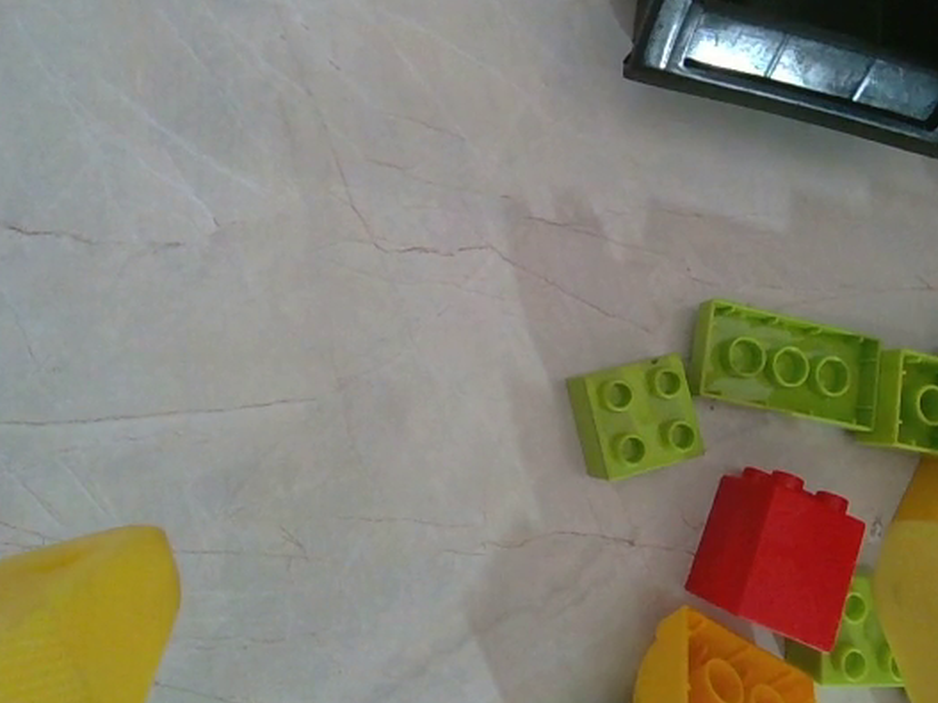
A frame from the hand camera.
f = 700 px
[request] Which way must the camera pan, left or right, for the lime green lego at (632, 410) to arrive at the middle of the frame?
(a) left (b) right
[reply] b
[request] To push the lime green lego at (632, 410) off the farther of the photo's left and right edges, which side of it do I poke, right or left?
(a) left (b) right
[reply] b
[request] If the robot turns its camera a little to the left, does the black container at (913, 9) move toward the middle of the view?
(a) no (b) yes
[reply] a
